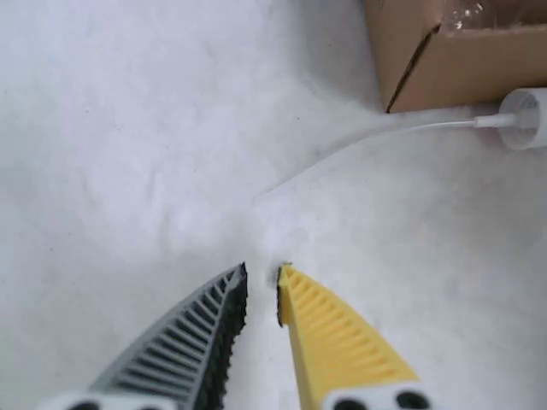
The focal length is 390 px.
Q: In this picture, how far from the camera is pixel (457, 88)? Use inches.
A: About 6.3 inches.
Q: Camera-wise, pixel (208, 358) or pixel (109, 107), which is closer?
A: Pixel (208, 358).
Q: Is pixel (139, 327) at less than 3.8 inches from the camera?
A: Nope.
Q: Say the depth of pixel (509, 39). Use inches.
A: About 5.1 inches.
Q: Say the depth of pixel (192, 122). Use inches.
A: About 7.0 inches.
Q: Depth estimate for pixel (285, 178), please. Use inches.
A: About 6.7 inches.
